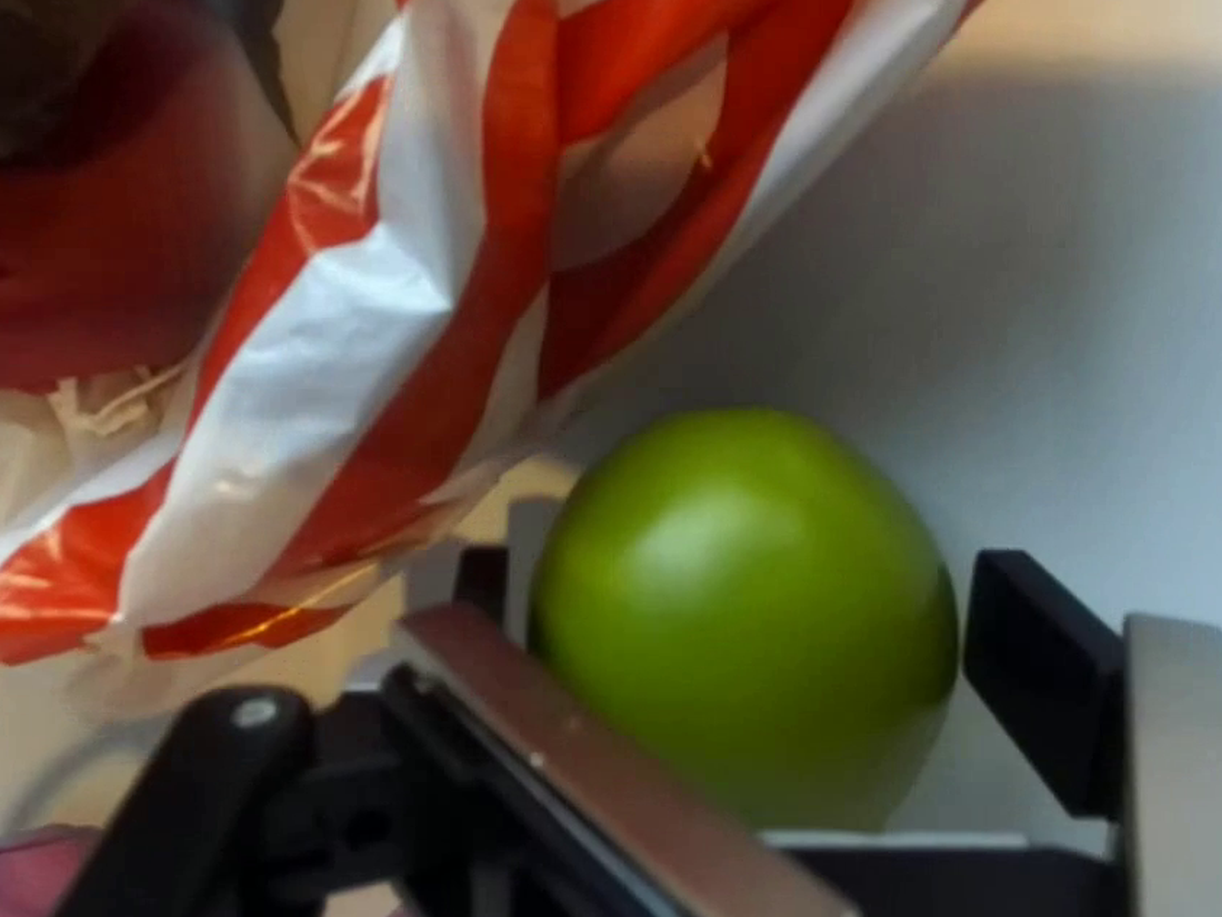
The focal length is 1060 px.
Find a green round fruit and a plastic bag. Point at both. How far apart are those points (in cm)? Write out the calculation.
Green round fruit: pixel (739, 599), depth ≈ 12.9 cm
Plastic bag: pixel (507, 193), depth ≈ 11.3 cm
Gap in the image plane ≈ 5.3 cm
Depth gap = 12.9 - 11.3 = 1.6 cm
Distance = √(gap in the image plane² + depth gap²) = √(5.3² + 1.6²) = 5.5 cm
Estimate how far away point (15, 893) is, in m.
0.256
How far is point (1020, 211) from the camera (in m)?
0.177
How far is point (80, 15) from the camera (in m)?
0.115
